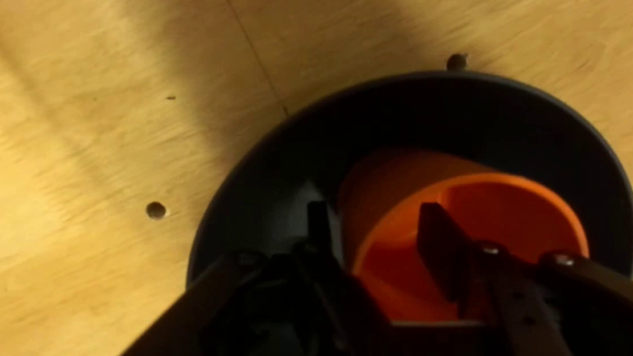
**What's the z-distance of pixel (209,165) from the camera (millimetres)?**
199

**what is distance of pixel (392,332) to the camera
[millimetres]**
83

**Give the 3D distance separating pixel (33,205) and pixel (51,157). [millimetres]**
27

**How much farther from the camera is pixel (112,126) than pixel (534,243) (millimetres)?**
30

